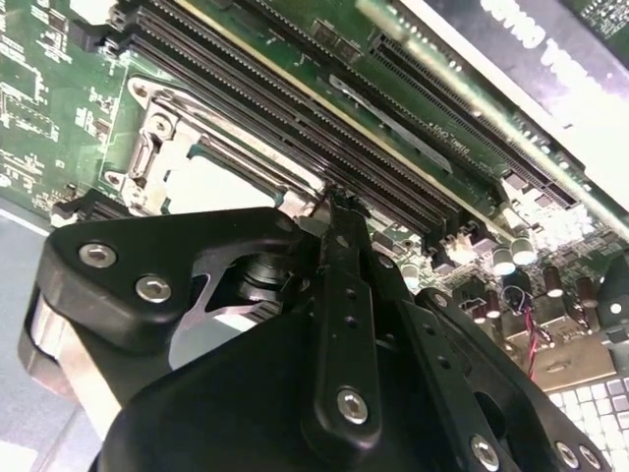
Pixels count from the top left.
Which is farther from the spot the photo was taken from, the point at (378, 228) or the point at (265, 409)?

The point at (378, 228) sits farther back.

The cpu at (211, 184) and the point at (96, 320): which is further from the camera?

I think the cpu at (211, 184).

The point at (288, 366) is how far from the camera?

The camera is 73 mm from the point at (288, 366).

